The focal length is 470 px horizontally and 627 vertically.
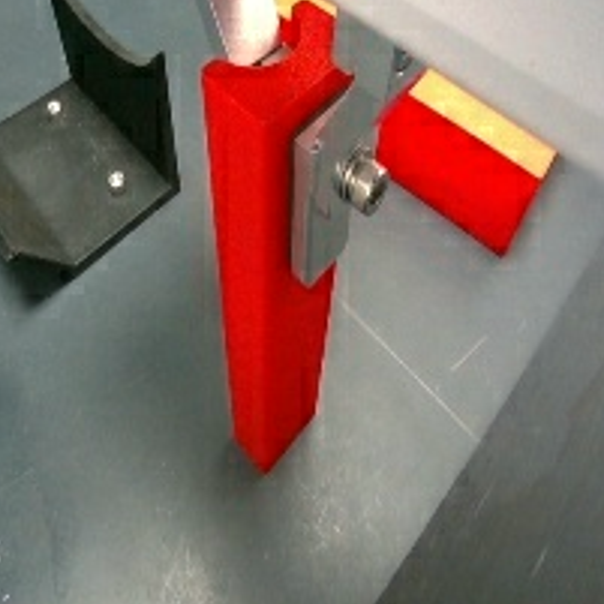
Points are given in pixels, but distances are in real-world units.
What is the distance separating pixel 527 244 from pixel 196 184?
213 millimetres

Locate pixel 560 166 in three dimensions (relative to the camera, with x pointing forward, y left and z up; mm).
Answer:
(342, -181, 71)

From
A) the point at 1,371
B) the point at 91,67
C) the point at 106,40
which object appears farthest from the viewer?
the point at 91,67

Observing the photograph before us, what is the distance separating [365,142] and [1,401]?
0.208 meters

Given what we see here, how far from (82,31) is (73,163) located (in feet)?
0.203

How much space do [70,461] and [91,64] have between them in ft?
0.637

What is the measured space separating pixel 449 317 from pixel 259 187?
0.562 feet

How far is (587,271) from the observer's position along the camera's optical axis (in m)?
0.287

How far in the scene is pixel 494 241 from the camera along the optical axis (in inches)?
11.69

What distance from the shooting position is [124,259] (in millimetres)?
273

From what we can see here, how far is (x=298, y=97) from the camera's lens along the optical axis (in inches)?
5.19

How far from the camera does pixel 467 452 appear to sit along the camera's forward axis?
9.36 inches

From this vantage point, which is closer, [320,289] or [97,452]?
[320,289]

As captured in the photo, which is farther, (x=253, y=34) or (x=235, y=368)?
(x=235, y=368)

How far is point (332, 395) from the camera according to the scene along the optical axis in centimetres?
24.5

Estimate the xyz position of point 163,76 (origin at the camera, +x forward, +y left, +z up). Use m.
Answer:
(0.250, 0.075, 0.091)

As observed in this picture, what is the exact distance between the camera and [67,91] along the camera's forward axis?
32.6cm

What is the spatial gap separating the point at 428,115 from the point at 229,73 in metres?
0.179

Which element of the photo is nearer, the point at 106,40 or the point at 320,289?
the point at 320,289

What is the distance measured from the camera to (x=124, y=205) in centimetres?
28.3

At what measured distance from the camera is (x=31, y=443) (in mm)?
218

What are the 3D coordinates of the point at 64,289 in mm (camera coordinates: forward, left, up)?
(260, 136, 5)

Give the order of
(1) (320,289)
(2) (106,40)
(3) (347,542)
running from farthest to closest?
(2) (106,40)
(3) (347,542)
(1) (320,289)
